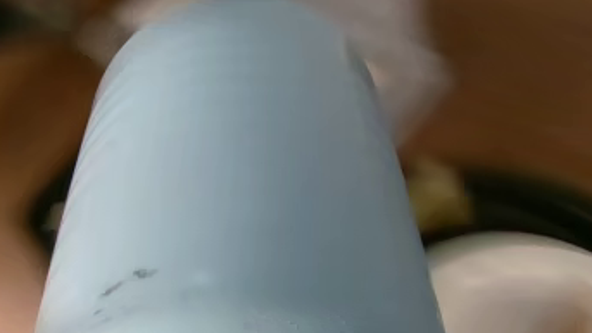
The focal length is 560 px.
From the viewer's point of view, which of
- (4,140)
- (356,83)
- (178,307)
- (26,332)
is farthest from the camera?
(4,140)

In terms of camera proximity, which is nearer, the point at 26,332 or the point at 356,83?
the point at 356,83

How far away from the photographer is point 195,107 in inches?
3.36

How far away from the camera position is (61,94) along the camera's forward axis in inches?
30.23

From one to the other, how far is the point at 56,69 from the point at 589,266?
73.8 cm

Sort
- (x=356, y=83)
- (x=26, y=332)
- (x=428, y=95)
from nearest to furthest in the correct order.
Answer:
(x=356, y=83), (x=428, y=95), (x=26, y=332)

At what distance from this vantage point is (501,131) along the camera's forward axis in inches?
17.39

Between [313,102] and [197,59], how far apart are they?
0.02 meters

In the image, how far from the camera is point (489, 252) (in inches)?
14.85

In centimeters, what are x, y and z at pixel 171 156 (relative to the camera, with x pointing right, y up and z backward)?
(-1.8, 0.1, -7.8)

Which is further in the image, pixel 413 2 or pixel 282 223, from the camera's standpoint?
pixel 413 2

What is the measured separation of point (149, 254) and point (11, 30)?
16.2cm

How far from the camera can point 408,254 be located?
0.08 metres

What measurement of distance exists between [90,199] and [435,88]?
0.44 meters

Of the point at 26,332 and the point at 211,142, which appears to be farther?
the point at 26,332

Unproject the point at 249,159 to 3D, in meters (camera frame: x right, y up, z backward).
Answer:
(-0.007, 0.001, -0.077)

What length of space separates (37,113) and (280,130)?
2.569 ft

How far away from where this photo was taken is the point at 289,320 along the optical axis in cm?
6.2

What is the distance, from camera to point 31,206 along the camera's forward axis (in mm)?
660

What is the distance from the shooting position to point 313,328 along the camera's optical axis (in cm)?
6.3

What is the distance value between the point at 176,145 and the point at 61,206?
2.007 ft

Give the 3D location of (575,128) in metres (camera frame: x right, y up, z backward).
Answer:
(0.197, 0.027, -0.418)

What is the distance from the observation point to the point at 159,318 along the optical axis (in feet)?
0.20
